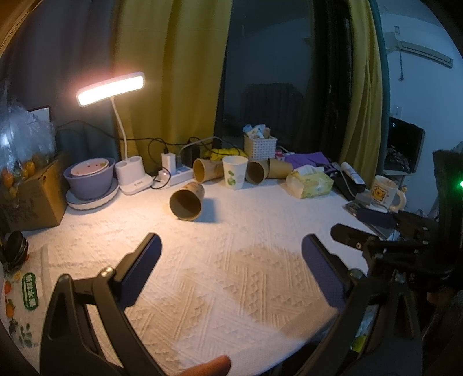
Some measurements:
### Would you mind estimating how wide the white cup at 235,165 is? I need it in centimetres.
5.9 centimetres.

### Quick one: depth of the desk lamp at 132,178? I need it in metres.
0.468 metres.

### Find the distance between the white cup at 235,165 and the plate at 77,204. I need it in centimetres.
42.9 centimetres.

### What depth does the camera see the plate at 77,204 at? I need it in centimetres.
31.8 centimetres.

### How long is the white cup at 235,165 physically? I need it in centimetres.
9.9 centimetres.

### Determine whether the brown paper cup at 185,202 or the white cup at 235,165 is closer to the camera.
The brown paper cup.

